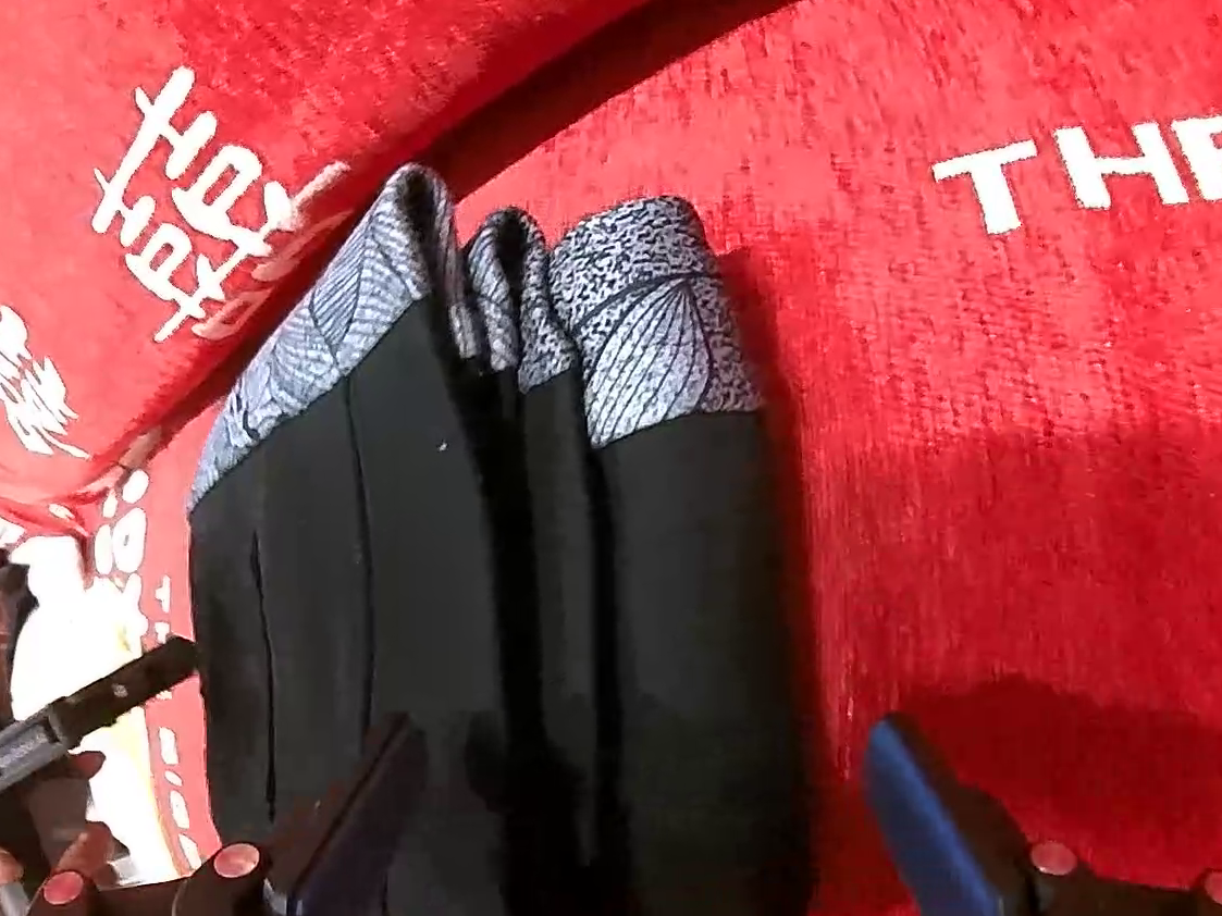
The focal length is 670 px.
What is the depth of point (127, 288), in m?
0.276
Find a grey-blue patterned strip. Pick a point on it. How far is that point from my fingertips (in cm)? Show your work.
Where the fingertips would meet: pixel (650, 727), depth ≈ 12.9 cm
Grey-blue patterned strip: pixel (638, 293), depth ≈ 13.4 cm
Ahead = object depth - fingertip depth = 13.4 - 12.9 = 0.5 cm
Right of the fingertips ≈ -0.3 cm
Down from the fingertips ≈ -8.9 cm
Straight-line distance = sqrt(ahead^2 + right^2 + down^2) = sqrt(0.5^2 + (-0.3)^2 + (-8.9)^2) = 8.9 cm
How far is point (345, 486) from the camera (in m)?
0.154
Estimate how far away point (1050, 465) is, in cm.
12.2
